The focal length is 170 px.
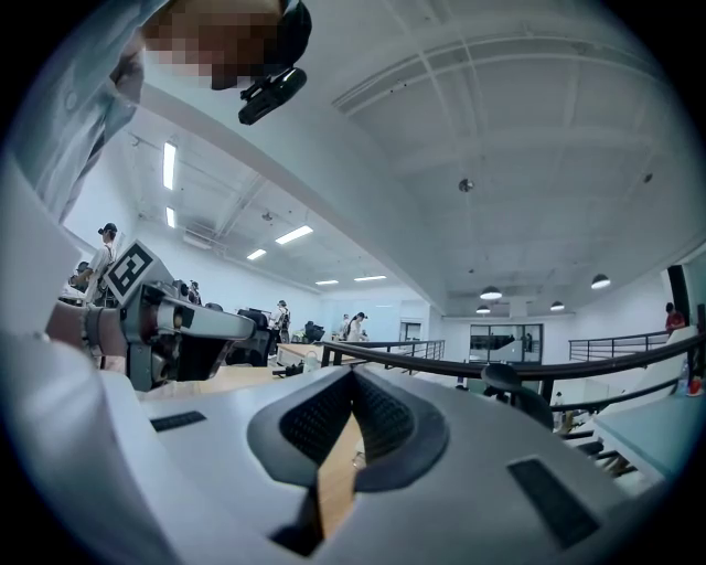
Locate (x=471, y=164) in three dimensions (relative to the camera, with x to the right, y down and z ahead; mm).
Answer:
(1771, -1794, 1911)

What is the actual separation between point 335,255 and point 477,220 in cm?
434.1

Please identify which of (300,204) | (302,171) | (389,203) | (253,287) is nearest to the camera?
(302,171)

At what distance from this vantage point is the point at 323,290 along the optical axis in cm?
680.8

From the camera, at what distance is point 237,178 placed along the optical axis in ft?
7.784

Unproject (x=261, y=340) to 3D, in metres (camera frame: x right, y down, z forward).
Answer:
(-0.973, 0.604, 1.545)

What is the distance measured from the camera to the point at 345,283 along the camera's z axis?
21.837 ft

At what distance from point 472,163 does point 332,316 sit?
234.89 inches

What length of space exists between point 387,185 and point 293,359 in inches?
107.55

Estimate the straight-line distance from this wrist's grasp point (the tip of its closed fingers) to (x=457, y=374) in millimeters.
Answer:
988

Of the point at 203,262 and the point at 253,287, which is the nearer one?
the point at 203,262

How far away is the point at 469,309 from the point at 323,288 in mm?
5918

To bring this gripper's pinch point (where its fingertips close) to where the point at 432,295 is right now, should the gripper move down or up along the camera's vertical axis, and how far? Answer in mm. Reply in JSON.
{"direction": "down", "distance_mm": 302}

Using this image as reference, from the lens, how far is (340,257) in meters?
5.892

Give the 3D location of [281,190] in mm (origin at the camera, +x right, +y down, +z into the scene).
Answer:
(-1507, -1887, 2985)

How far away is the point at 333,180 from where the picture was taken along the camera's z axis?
1417mm

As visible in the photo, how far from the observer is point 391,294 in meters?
5.928

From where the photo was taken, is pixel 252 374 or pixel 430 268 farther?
pixel 430 268

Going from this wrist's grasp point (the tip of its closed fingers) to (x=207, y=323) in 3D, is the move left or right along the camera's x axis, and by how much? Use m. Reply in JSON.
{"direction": "left", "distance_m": 0.135}

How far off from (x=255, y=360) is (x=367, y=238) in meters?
1.776

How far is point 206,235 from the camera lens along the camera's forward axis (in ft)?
13.152

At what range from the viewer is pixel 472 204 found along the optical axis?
103.03 inches

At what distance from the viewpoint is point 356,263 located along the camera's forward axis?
6.184m

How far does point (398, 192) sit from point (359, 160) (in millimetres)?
1095

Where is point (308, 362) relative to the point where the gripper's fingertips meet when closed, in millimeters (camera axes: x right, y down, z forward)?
(-294, 458, 872)

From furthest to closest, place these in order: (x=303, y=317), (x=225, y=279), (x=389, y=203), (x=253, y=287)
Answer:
(x=303, y=317) → (x=253, y=287) → (x=225, y=279) → (x=389, y=203)

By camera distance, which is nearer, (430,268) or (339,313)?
(430,268)
